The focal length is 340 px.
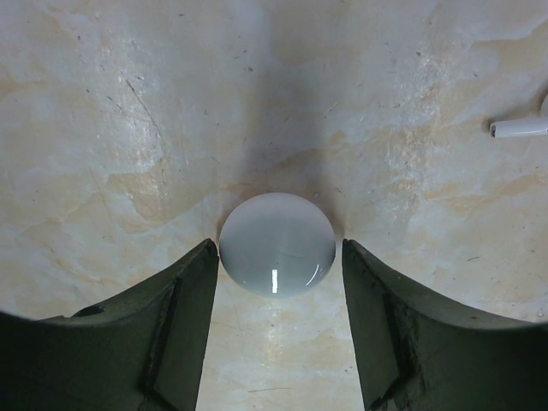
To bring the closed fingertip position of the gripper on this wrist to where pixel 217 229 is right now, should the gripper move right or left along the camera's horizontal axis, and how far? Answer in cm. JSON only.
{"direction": "left", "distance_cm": 2.9}

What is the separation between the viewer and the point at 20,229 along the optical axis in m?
0.157

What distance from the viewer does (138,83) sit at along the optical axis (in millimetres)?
124

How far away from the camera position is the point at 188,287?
0.337 ft

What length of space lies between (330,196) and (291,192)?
1.7 cm

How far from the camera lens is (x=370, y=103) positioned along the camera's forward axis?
0.126 m

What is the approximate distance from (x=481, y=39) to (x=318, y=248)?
9.3 cm

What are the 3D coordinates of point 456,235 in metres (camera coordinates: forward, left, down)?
(0.153, -0.082, 0.013)

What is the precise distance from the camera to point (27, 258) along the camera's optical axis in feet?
0.542

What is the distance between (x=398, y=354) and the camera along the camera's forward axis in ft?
0.254

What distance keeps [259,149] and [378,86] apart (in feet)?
0.166

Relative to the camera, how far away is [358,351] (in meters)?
0.117

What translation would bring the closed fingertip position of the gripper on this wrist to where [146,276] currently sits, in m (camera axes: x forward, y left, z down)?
(0.019, 0.067, 0.017)

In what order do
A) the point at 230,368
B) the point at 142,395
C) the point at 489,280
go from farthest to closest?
the point at 230,368 → the point at 489,280 → the point at 142,395

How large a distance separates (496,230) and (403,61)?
0.293 ft

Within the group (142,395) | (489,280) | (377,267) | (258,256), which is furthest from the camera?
(489,280)

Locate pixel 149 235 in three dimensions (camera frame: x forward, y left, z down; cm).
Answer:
(15.7, 6.1, 1.4)

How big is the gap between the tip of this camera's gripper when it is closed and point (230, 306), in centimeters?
5.1

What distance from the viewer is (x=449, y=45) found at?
116 mm

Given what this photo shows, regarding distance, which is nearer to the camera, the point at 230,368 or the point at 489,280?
the point at 489,280

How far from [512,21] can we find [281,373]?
0.666 feet

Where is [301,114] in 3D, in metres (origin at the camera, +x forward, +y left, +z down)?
(0.128, -0.009, -0.035)

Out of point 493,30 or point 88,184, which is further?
point 88,184

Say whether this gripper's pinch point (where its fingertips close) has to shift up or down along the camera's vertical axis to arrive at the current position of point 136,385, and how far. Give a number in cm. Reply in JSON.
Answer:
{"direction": "down", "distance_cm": 1.8}

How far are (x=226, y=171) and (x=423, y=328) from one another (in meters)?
0.099

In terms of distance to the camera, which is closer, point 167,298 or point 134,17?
point 167,298

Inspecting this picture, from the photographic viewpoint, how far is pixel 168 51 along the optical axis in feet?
0.391
